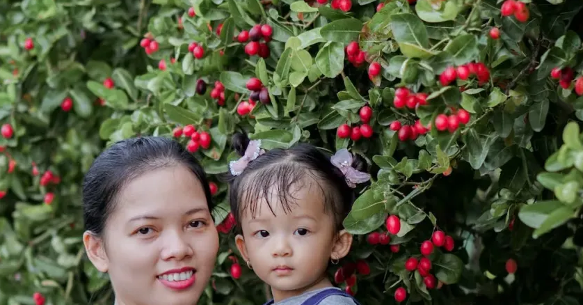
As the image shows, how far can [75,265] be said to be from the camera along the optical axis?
3.11 metres

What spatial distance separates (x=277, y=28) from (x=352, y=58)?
32cm

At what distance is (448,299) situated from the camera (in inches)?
93.9

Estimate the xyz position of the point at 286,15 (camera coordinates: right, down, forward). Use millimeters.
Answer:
(-11, -340, 2231)

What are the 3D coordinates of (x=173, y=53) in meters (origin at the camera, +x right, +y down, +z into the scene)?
(-0.35, -0.29, 2.68)

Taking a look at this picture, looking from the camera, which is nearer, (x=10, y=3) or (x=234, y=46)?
(x=234, y=46)

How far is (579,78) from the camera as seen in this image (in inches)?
65.5

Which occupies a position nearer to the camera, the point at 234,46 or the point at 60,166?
the point at 234,46

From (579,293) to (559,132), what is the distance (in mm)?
690

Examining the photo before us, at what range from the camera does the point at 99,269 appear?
197 cm

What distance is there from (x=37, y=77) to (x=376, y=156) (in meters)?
1.68

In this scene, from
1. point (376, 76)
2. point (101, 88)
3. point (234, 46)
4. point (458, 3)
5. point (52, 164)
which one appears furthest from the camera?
point (52, 164)

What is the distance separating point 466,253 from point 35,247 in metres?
1.67

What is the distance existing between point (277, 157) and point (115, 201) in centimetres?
38

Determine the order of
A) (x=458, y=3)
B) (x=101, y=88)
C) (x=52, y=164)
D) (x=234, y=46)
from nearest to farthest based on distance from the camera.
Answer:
(x=458, y=3), (x=234, y=46), (x=101, y=88), (x=52, y=164)

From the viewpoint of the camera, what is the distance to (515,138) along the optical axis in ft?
6.36

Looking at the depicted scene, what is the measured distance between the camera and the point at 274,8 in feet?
7.41

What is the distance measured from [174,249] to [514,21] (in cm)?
81

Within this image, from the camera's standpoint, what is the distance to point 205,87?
2388 millimetres

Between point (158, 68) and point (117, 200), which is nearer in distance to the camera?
point (117, 200)

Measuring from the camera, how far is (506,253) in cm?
246

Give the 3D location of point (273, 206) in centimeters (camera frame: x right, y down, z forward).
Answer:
(-4, 12, 196)

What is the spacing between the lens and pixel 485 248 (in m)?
2.53
